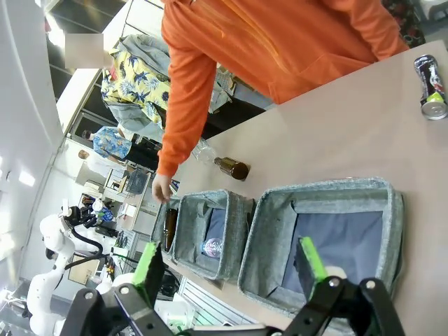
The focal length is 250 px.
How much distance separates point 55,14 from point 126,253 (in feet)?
13.50

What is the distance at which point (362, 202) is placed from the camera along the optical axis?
387 millimetres

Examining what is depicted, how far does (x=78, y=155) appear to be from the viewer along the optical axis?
496.1cm

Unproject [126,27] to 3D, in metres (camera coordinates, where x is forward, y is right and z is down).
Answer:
(3.606, -1.676, -2.500)

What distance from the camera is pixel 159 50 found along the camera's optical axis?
1.11 metres

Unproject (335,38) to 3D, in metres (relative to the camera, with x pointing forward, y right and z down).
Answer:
(0.485, 0.256, -0.310)

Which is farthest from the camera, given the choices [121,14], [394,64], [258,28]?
[121,14]

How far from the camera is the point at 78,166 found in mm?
4923

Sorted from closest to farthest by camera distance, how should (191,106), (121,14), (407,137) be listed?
(407,137) < (191,106) < (121,14)

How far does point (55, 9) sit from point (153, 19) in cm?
187.8

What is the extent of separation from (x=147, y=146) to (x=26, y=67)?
2.90 meters

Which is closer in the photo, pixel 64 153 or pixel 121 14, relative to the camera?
pixel 121 14

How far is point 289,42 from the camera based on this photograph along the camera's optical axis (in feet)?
1.72

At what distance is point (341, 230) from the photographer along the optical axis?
41.0cm

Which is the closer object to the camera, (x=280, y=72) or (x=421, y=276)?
(x=421, y=276)

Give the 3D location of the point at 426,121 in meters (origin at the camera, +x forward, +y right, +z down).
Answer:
(0.324, 0.345, -0.088)

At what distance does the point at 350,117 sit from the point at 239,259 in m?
0.41

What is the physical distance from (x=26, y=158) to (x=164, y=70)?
3581 mm

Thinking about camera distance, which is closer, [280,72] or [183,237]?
[280,72]

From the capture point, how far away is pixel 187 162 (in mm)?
1299

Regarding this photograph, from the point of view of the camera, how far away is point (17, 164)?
2871mm

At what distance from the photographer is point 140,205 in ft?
7.69

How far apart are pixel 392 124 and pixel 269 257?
368 millimetres
